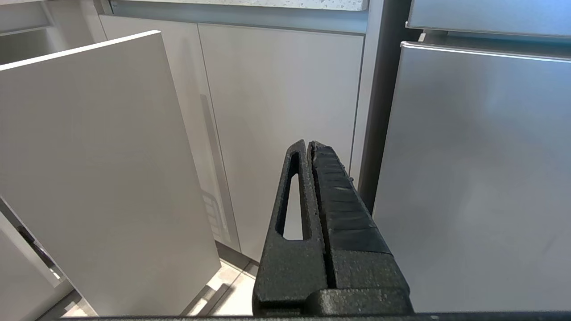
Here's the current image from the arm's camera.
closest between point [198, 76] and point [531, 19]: point [531, 19]
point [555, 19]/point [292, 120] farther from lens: point [292, 120]
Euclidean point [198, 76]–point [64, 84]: 247 millimetres
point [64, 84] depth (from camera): 396 millimetres
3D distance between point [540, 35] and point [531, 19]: 16 millimetres
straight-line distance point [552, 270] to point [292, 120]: 411 millimetres
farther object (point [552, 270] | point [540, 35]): point [552, 270]
